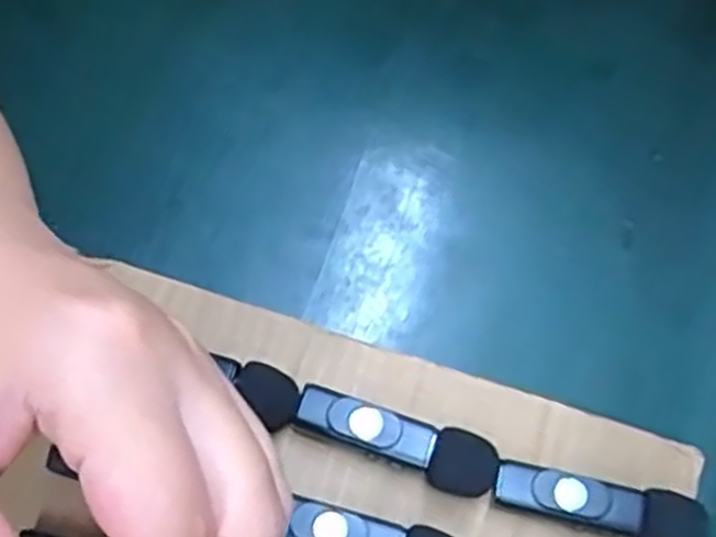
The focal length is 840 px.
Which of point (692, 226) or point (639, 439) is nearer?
point (639, 439)

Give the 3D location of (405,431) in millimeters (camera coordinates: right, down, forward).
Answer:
(15, 51, 263)

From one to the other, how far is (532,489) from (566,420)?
0.111 feet

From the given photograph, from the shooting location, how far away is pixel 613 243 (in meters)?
0.313

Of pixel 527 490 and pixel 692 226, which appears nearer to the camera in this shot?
pixel 527 490

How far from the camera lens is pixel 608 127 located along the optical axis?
1.087ft

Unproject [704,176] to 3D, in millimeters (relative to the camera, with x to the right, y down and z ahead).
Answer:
(132, -35, 324)

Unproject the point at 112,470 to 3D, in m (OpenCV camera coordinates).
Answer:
(-0.046, 0.038, 0.155)

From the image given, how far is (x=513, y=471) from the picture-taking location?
0.262 meters

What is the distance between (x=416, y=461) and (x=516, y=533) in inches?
1.65

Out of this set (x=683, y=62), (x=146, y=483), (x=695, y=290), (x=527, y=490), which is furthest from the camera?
(x=683, y=62)

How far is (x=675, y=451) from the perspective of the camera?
11.00 inches

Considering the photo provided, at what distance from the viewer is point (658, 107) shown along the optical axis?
1.098 feet

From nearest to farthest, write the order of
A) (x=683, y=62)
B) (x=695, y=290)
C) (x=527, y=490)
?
(x=527, y=490) → (x=695, y=290) → (x=683, y=62)

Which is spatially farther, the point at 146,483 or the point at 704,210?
the point at 704,210

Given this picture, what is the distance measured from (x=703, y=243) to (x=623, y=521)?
11.4 cm

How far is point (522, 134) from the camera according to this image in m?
0.329

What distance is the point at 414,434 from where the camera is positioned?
0.864 feet

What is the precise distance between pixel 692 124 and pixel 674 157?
0.016 meters

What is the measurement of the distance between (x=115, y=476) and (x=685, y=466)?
198 millimetres

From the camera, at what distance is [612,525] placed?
0.256m

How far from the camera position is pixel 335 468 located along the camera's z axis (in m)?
0.271
